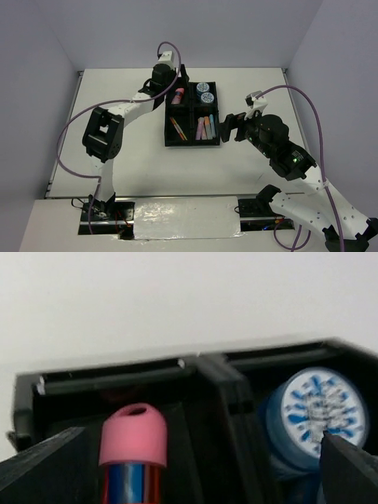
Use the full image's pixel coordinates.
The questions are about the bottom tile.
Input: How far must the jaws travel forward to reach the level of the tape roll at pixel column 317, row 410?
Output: 8.5 centimetres.
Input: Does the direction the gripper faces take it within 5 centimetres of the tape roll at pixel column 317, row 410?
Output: Nope.
